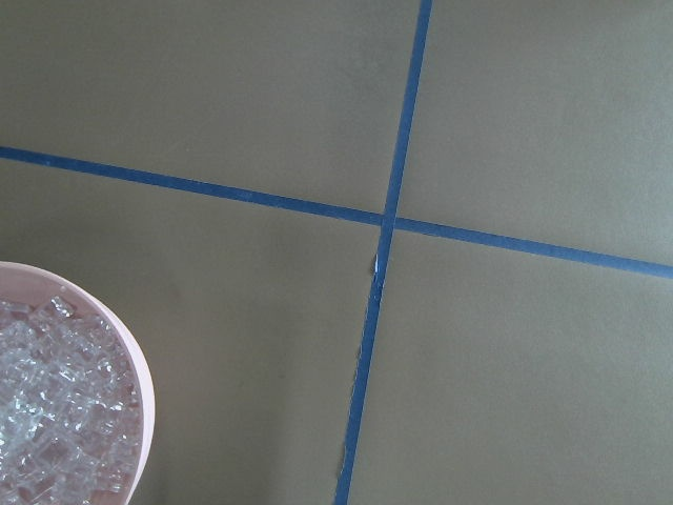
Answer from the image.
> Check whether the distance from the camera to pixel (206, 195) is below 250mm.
No
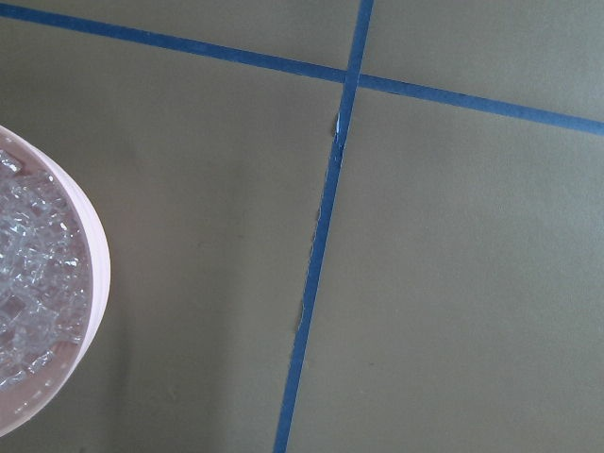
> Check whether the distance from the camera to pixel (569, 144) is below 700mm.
Yes
